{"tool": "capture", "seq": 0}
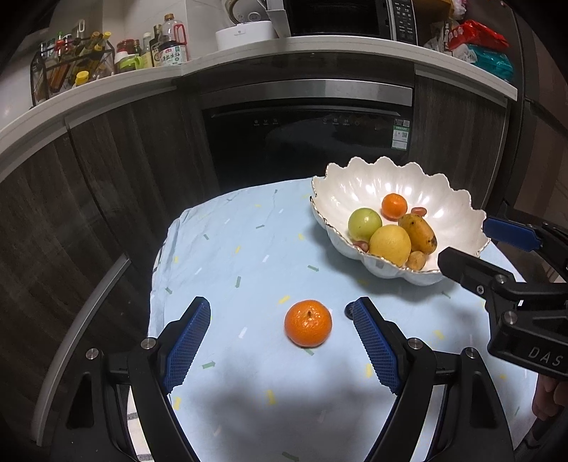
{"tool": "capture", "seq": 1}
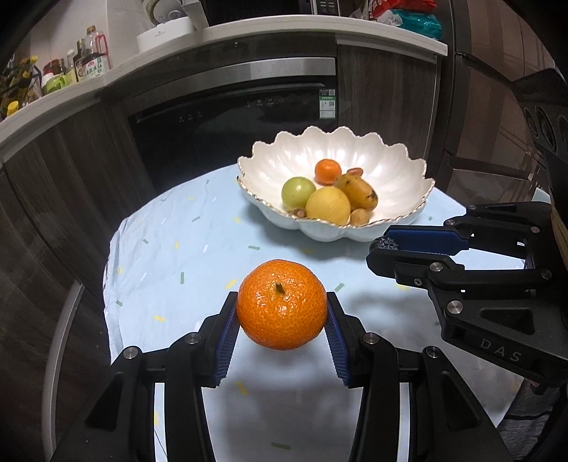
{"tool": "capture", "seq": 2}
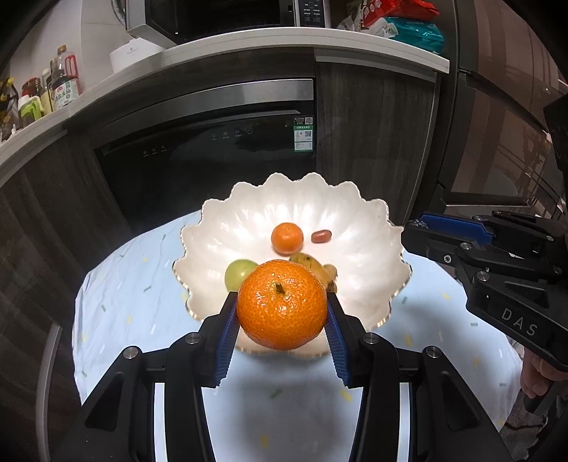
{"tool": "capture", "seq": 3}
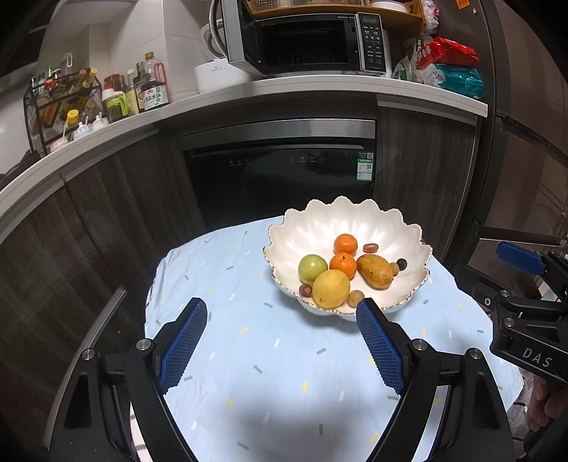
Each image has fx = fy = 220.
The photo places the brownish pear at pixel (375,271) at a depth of 0.321 m.
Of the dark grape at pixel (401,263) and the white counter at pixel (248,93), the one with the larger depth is the white counter.
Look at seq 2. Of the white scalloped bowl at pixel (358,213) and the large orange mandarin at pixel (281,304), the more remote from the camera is the white scalloped bowl.
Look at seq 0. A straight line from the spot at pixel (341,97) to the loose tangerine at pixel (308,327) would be 0.514 m long.
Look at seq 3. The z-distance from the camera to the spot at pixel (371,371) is 0.232 m.
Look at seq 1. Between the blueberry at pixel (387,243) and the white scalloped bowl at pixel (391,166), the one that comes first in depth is the blueberry.
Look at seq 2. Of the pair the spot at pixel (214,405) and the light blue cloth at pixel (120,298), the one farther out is the light blue cloth at pixel (120,298).
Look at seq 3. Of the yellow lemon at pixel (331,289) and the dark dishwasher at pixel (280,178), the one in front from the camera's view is the yellow lemon.
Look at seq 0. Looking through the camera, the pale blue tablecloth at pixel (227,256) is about 0.305 m away.
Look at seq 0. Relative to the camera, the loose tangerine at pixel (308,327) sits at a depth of 0.186 m.
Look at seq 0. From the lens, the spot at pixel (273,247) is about 0.315 m away.
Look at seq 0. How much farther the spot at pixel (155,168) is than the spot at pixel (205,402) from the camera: 0.320 m.
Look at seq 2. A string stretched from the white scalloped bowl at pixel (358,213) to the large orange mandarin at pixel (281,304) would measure 0.258 m.
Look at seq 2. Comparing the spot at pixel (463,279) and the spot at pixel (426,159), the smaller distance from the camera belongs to the spot at pixel (463,279).
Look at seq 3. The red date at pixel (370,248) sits 0.392 m from the camera.
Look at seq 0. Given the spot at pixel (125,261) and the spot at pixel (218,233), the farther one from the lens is the spot at pixel (125,261).
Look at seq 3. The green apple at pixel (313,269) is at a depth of 0.333 m.
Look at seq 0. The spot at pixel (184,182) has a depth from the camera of 0.606 m.
